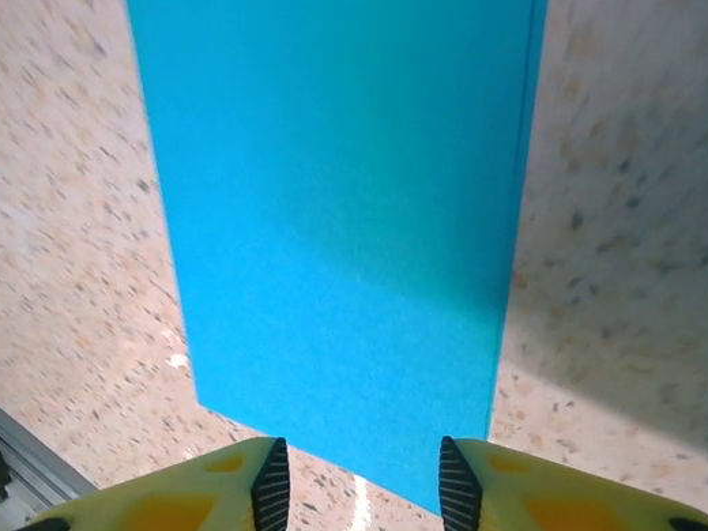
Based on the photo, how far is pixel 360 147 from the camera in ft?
0.348

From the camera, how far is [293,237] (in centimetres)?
12.6

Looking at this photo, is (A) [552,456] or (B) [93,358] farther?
(B) [93,358]

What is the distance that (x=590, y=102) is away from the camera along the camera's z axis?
0.262 ft

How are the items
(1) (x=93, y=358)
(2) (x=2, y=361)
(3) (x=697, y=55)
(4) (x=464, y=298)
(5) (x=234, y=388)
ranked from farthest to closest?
1. (2) (x=2, y=361)
2. (1) (x=93, y=358)
3. (5) (x=234, y=388)
4. (4) (x=464, y=298)
5. (3) (x=697, y=55)

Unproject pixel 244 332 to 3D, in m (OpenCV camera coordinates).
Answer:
(-0.031, 0.019, 0.152)

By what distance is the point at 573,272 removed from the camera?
92 millimetres

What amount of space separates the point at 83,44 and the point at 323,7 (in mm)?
81

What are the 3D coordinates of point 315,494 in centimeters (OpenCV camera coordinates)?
(-1.2, 7.1, 16.4)

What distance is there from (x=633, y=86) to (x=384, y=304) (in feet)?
0.210

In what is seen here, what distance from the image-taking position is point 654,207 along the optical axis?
8.1 centimetres

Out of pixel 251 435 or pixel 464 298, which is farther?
pixel 251 435

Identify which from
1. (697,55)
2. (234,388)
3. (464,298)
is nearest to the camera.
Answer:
(697,55)

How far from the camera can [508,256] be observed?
9.7 centimetres

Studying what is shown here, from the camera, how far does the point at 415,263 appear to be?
0.359 feet

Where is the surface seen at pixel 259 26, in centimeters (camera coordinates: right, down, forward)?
(-1.9, -4.9, 10.8)

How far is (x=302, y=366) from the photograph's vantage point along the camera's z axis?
0.470 feet

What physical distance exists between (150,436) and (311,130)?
16.1cm

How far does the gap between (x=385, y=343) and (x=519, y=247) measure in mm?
41

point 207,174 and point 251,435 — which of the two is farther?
point 251,435

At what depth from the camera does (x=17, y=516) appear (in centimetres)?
41.1

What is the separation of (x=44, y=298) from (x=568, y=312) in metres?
0.211

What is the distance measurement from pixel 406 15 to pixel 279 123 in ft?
0.122
